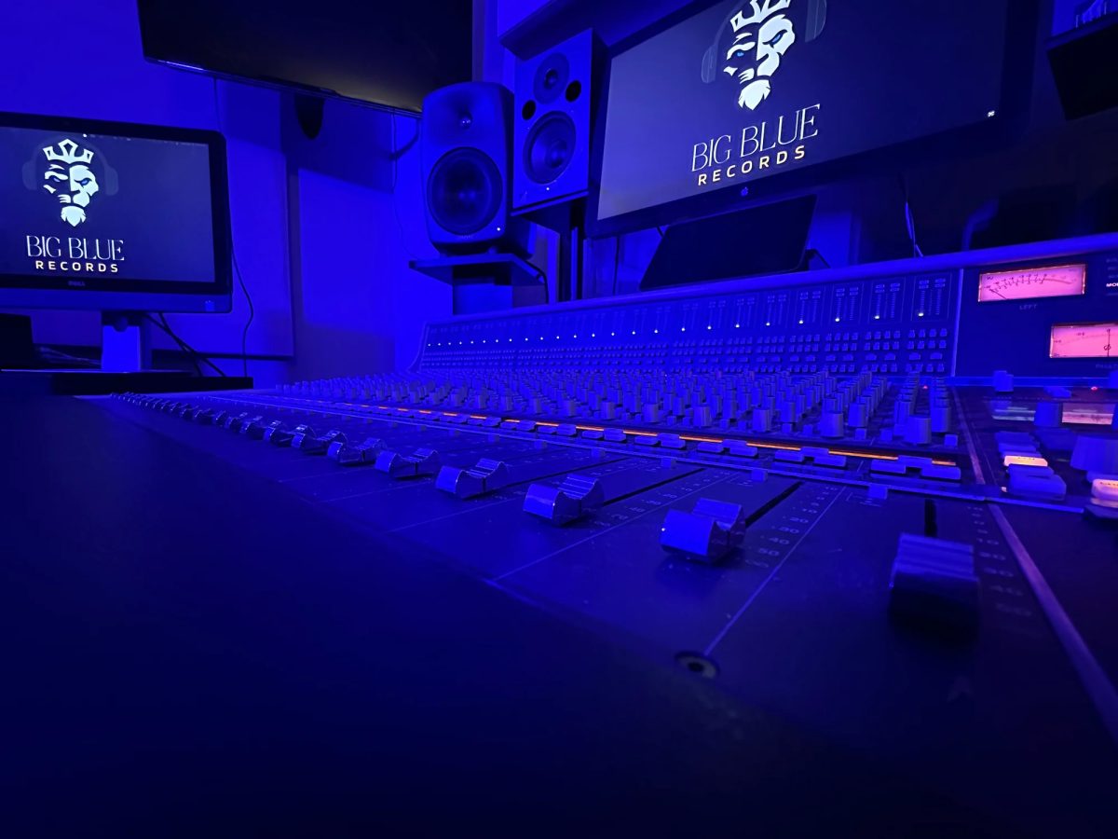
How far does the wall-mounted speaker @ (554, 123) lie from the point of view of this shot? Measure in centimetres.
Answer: Its depth is about 122.8cm.
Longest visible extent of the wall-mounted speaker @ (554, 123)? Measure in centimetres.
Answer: Best guess, 34.0cm.
